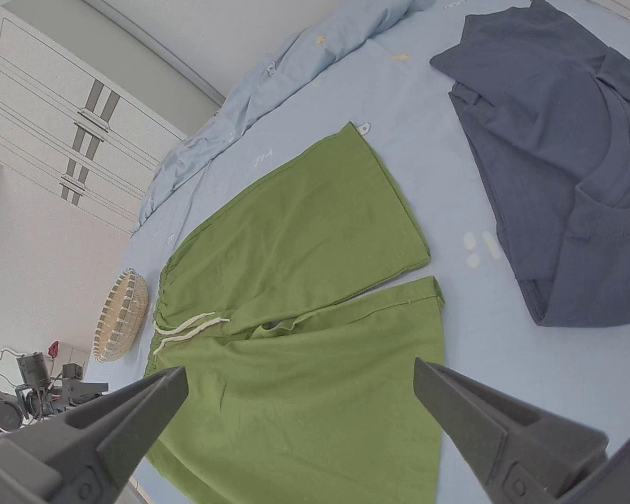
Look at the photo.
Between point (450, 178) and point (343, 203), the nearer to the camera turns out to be point (450, 178).
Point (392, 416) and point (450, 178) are 8.5 inches apart.
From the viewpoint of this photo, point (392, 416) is 6.3 inches away.
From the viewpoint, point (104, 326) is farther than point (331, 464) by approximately 16.5 inches.
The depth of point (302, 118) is 18.5 inches.
